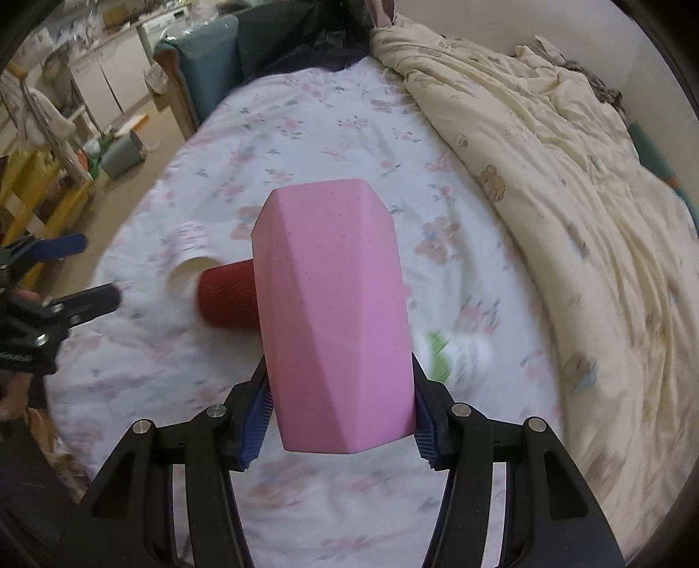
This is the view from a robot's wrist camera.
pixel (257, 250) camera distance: 0.098 meters
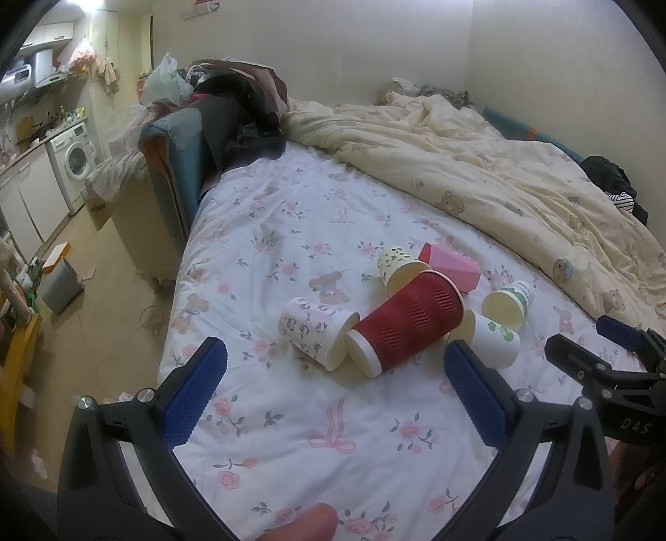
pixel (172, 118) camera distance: 0.358 meters
